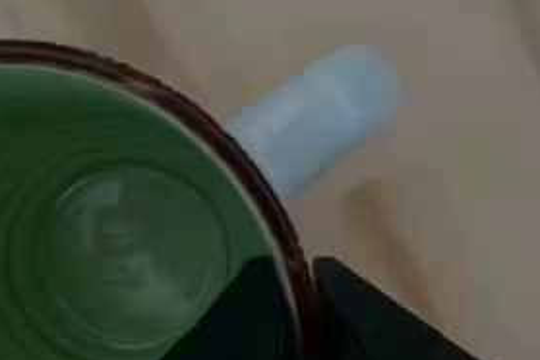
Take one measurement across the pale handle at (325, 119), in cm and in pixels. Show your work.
True span ≈ 1.6 cm
Edge pixels: (295, 78), (350, 152)
Span in pixels = √((350 − 295)² + (152 − 78)²) = 92 px
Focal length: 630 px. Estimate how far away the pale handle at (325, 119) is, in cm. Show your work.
Depth = focal length × true span ÷ span in pixels = 630 × 1.6 ÷ 92 = 11.0 cm
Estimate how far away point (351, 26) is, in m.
0.23
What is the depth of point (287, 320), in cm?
8.3
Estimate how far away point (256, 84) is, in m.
0.24
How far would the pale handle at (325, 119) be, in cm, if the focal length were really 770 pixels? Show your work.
Depth = focal length × true span ÷ span in pixels = 770 × 1.6 ÷ 92 = 13.4 cm
